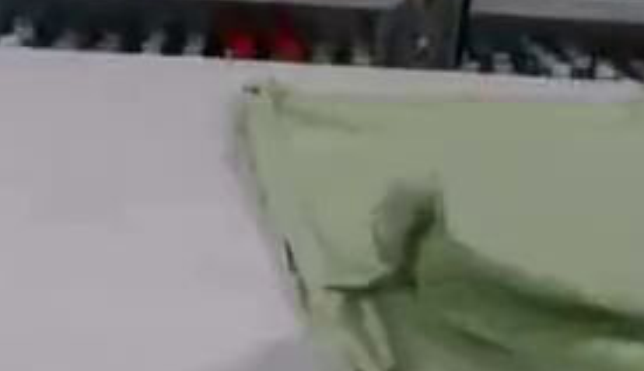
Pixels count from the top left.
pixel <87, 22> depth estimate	1451 mm
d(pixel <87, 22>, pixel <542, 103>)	1126 mm
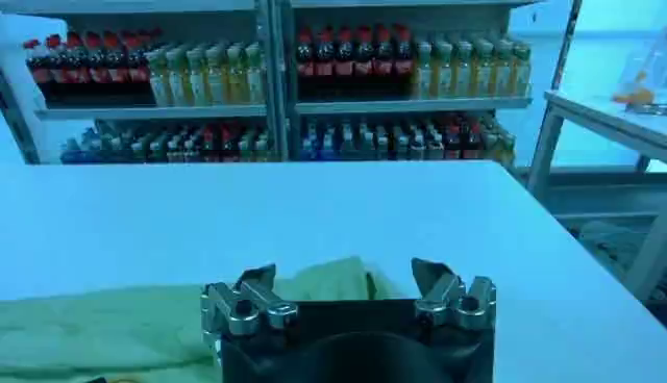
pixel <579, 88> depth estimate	2115 mm
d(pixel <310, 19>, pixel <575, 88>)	1727 mm
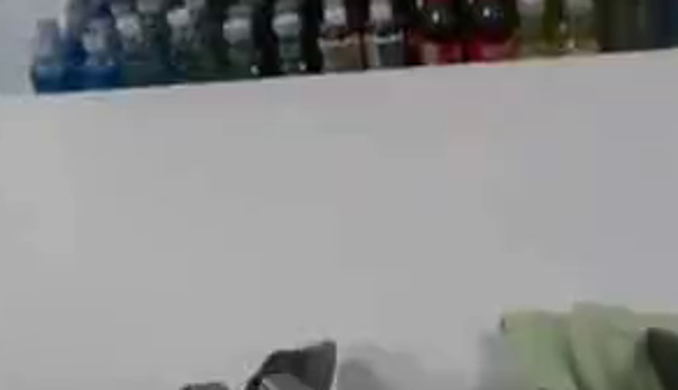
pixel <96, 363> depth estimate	258 mm
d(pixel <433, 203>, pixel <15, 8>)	1499 mm
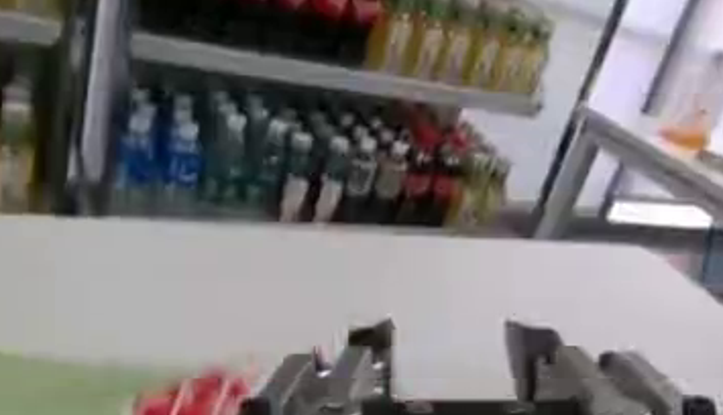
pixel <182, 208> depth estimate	1268 mm
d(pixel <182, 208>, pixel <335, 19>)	451 mm
